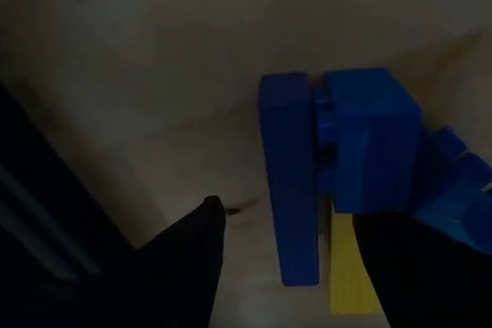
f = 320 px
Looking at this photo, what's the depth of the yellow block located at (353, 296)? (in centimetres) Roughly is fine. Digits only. 14
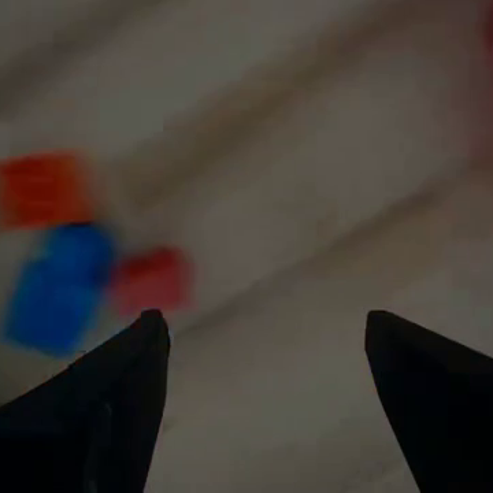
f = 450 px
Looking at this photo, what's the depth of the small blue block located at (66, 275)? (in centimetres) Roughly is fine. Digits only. 20
